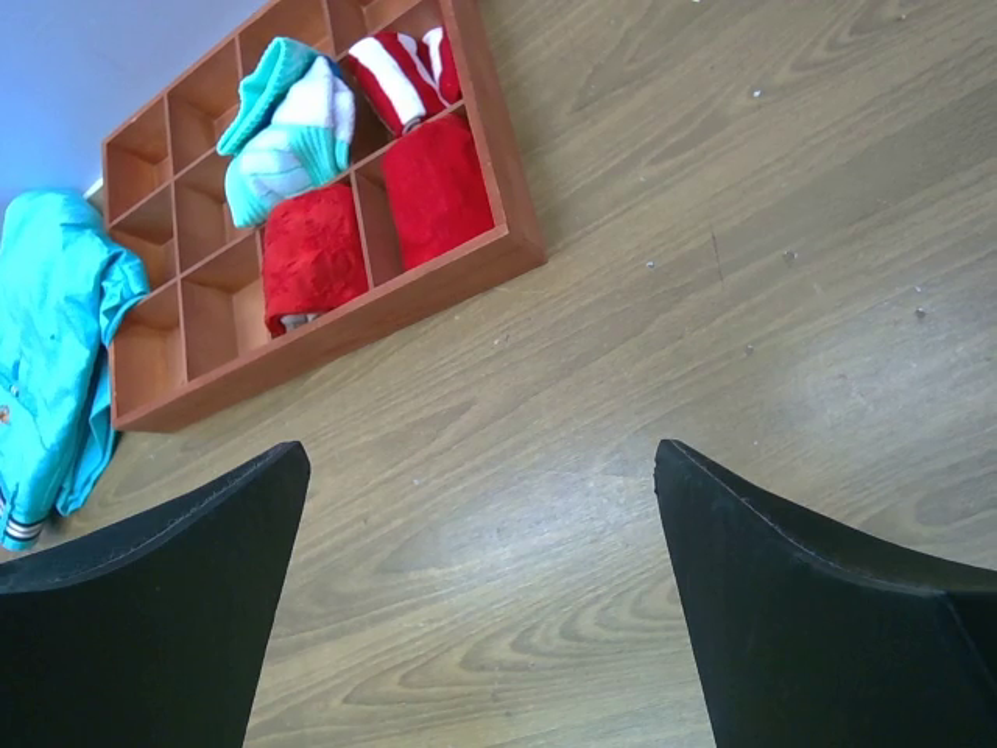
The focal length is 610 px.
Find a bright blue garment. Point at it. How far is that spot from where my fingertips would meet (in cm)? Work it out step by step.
Where the fingertips would meet: pixel (477, 458), depth ≈ 14.9 cm
Bright blue garment: pixel (70, 284), depth ≈ 47.2 cm
Forward = object depth - fingertip depth = 47.2 - 14.9 = 32.3 cm
Right of the fingertips ≈ -33.1 cm
Down from the fingertips ≈ -9.2 cm
Distance = √(forward² + right² + down²) = √(32.3² + (-33.1)² + (-9.2)²) = 47.2 cm
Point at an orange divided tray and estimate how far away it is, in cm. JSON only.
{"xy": [195, 351], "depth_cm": 43.1}
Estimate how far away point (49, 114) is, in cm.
53.8
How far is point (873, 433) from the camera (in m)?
0.265
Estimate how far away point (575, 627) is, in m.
0.314
